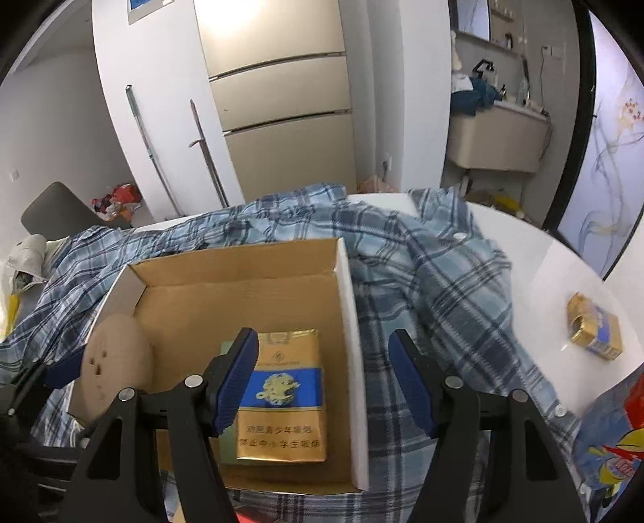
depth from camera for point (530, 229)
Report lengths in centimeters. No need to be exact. about 25 centimeters
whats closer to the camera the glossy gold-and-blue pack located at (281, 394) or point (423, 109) the glossy gold-and-blue pack located at (281, 394)
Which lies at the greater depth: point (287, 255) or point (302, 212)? point (302, 212)
